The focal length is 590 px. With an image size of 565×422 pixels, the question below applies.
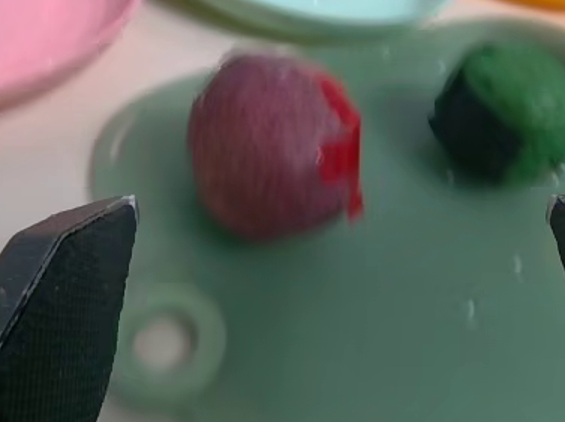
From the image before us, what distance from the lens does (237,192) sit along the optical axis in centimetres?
17.2

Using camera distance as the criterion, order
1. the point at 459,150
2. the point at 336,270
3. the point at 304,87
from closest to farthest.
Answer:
the point at 304,87
the point at 336,270
the point at 459,150

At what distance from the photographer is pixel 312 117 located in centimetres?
16.9

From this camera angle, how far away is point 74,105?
8.69 inches

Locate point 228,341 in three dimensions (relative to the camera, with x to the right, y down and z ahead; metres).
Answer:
(-0.015, 0.037, 0.174)

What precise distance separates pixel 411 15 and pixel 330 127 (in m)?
0.146

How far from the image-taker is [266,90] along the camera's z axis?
16.9cm

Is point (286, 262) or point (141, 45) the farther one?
point (141, 45)

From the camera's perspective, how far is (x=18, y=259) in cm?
7.2

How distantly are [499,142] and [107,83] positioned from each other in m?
0.152

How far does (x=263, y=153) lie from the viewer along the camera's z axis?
6.49 inches

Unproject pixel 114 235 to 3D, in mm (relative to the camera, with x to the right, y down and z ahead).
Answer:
(-25, 4, 91)

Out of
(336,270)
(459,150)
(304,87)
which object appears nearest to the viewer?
(304,87)

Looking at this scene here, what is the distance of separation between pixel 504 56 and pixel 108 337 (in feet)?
0.603

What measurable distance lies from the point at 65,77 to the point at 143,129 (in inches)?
1.41

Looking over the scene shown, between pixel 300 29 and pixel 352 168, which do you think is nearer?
pixel 352 168

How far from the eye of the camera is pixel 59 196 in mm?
194

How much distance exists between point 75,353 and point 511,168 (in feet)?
0.598

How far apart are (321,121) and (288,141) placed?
12 mm

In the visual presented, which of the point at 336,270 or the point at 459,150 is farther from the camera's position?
the point at 459,150

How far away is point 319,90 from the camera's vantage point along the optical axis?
17.6 centimetres

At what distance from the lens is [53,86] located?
0.718 ft

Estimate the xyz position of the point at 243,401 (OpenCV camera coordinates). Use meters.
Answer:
(-0.010, 0.051, 0.164)
